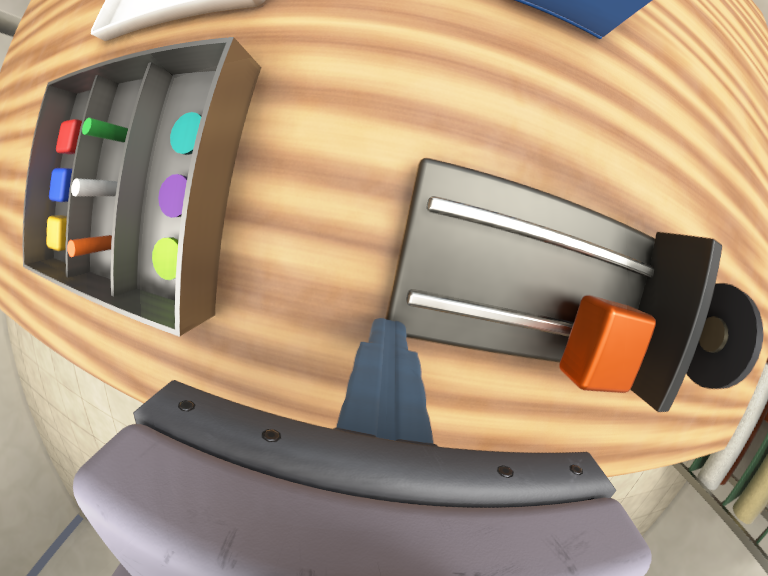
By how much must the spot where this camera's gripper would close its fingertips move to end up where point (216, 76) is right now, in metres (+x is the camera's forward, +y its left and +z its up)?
(-0.066, 0.105, 0.162)

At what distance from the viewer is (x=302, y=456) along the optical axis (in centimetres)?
6.0

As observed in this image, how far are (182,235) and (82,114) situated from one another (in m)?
0.25

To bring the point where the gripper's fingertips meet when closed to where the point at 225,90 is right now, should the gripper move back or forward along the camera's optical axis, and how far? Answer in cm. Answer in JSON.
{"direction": "back", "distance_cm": 5.3}

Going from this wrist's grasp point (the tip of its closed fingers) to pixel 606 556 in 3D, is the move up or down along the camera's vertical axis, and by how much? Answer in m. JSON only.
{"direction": "down", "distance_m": 0.024}

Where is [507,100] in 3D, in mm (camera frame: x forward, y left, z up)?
(186, -90, 137)

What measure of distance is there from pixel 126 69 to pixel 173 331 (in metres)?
0.23

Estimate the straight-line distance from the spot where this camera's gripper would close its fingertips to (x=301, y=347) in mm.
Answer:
70

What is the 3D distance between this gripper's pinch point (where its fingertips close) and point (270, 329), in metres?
0.09

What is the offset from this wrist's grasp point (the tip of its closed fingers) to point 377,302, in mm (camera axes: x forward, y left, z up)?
(14, 6, 22)

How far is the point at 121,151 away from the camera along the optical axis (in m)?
0.19

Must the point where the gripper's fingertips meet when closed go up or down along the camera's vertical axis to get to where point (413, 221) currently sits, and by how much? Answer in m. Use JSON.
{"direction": "up", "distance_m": 0.074}

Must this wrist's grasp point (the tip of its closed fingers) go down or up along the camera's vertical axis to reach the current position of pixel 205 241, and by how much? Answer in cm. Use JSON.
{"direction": "up", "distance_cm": 6.5}

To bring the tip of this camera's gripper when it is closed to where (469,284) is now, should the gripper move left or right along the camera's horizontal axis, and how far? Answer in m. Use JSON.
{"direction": "right", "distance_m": 0.054}

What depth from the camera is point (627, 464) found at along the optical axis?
0.850 ft

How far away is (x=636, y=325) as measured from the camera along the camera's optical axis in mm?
143

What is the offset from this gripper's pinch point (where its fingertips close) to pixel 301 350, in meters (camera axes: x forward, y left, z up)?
(0.023, 0.065, -0.015)

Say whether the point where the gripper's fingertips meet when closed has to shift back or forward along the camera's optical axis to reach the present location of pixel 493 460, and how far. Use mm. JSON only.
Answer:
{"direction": "back", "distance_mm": 137}

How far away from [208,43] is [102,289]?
21.4 cm

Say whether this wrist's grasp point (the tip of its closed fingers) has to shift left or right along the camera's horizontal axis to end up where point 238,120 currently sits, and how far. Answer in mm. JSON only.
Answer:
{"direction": "left", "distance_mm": 106}
